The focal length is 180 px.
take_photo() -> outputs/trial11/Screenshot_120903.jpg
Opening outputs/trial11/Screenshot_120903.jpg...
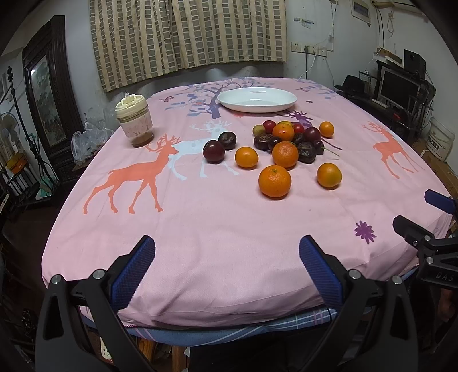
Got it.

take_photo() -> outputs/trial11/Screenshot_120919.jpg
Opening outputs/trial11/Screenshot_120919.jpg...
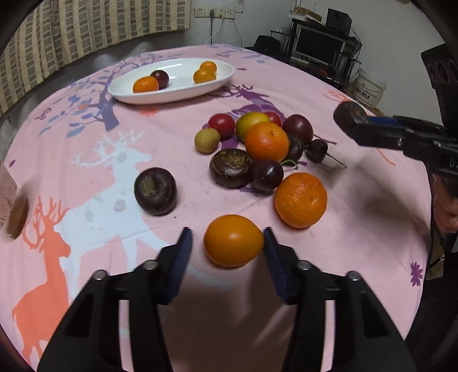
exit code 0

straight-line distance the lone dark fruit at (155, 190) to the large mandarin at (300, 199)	108 mm
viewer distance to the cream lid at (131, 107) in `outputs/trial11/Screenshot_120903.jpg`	325 mm
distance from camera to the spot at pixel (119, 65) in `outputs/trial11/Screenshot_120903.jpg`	859 mm
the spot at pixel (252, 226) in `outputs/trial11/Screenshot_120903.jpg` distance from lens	206 mm
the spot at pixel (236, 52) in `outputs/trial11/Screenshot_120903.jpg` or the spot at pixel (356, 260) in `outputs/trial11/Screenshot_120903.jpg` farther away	The spot at pixel (236, 52) in `outputs/trial11/Screenshot_120903.jpg`
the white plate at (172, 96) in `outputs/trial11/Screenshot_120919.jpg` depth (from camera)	221 mm
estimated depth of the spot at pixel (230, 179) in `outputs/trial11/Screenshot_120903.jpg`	275 mm
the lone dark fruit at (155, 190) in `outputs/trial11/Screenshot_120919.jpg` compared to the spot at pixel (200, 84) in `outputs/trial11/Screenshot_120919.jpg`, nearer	The lone dark fruit at (155, 190) in `outputs/trial11/Screenshot_120919.jpg`
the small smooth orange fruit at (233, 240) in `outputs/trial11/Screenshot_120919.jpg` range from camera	100 mm
